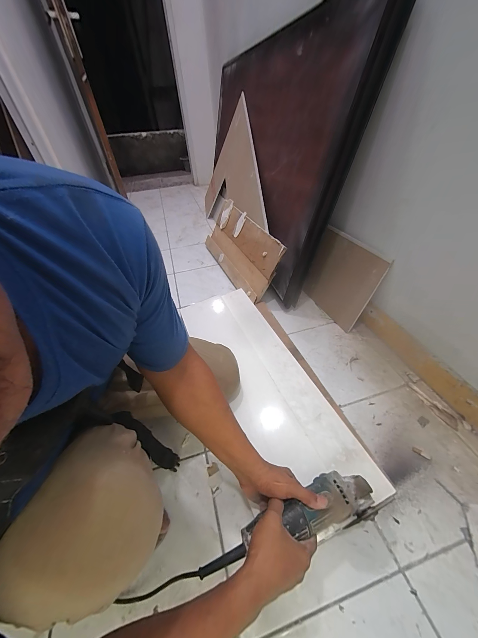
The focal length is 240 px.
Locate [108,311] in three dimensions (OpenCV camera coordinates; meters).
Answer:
(-0.125, -0.007, 0.228)

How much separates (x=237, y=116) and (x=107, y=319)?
1.450 m

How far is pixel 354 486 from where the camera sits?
0.419 metres

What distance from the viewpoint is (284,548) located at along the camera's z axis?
331 mm

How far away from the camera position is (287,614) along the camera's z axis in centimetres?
39.1

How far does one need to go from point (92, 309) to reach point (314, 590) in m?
0.578

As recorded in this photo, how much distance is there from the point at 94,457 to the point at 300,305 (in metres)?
0.851

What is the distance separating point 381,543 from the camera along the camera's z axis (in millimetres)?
444

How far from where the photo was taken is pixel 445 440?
1.843 feet

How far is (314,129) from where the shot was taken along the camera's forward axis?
2.483 feet

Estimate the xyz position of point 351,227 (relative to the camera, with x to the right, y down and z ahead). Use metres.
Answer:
(0.491, -0.400, 1.038)

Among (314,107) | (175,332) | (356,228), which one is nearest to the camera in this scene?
(175,332)

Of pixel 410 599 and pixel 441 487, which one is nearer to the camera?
pixel 410 599

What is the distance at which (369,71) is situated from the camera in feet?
1.872

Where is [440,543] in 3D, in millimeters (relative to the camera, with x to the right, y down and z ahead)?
(371, 414, 439)

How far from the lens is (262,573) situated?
0.302 metres

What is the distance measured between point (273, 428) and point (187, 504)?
24.2 cm

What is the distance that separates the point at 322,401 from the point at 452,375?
1.085ft

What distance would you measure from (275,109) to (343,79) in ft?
1.136

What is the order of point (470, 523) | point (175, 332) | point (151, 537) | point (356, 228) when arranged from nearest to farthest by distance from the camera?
point (151, 537) → point (175, 332) → point (470, 523) → point (356, 228)

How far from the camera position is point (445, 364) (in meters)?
0.606

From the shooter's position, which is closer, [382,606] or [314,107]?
[382,606]

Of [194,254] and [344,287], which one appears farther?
[194,254]
